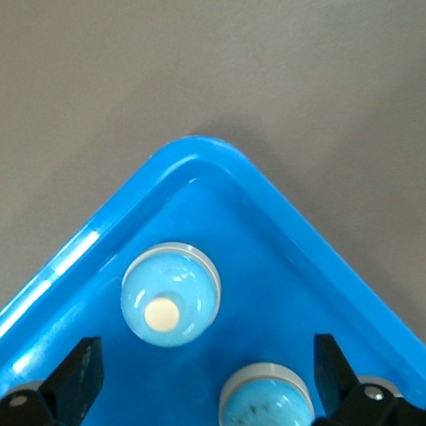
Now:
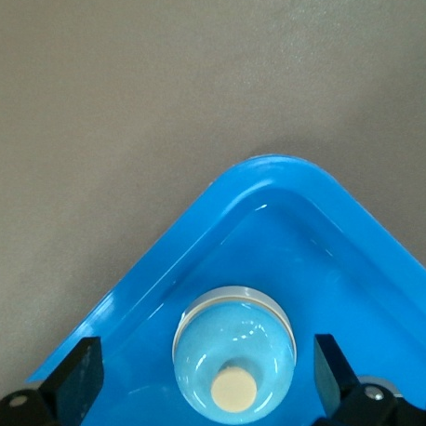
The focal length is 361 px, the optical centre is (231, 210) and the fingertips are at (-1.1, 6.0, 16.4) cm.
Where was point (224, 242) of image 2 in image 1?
[167, 206]
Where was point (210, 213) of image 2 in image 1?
[150, 180]
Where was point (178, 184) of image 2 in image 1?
[131, 158]
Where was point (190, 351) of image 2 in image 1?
[133, 287]
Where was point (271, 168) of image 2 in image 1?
[196, 146]
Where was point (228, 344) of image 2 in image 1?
[162, 281]
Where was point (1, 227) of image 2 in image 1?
out of view
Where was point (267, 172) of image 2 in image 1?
[193, 149]
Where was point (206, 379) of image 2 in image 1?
[142, 306]
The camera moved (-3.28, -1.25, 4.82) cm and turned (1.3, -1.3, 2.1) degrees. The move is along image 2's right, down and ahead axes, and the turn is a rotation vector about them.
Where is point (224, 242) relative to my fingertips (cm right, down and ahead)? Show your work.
In image 1: (167, 206)
Lens distortion: small
Without the rotation = (167, 206) rotated by (-1.3, 1.3, -2.1) degrees = (175, 216)
Disparity in x = 175 - 224 = -49 px
Pixels from centre = 175 - 231 = -56 px
Depth = (focal length · move right - pixels from centre · move ahead) / disparity = (361 · (-3.28) - (-56) · 4.82) / (-49) = (-1184.08 - (-269.92)) / (-49) = -914.16 / (-49) = 18.7 cm
Right of the camera = (x - centre x) · depth / focal length = (224 - 231) · 18.7 / 361 = -0.4 cm
Down from the camera = (y - centre y) · depth / focal length = (242 - 210) · 18.7 / 361 = 1.7 cm
From the fingertips = (right, down, depth) - fingertips = (-0.4, 1.7, 18.7) - (-1.1, 6.0, 16.4) = (0.7, -4.3, 2.3) cm
Is that point where the fingertips would close? no
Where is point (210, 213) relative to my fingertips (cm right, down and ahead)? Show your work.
In image 1: (150, 180)
Lens distortion: small
Without the rotation = (150, 180) rotated by (-1.3, 1.3, -2.1) degrees = (158, 191)
Disparity in x = 158 - 210 = -52 px
Pixels from centre = 158 - 231 = -73 px
Depth = (focal length · move right - pixels from centre · move ahead) / disparity = (361 · (-3.28) - (-73) · 4.82) / (-52) = (-1184.08 - (-351.86)) / (-52) = -832.22 / (-52) = 16.0 cm
Right of the camera = (x - centre x) · depth / focal length = (210 - 231) · 16.0 / 361 = -0.9 cm
Down from the camera = (y - centre y) · depth / focal length = (213 - 210) · 16.0 / 361 = 0.1 cm
From the fingertips = (right, down, depth) - fingertips = (-0.9, 0.1, 16.0) - (-1.1, 6.0, 16.4) = (0.2, -5.9, -0.4) cm
Is that point where the fingertips would close? no
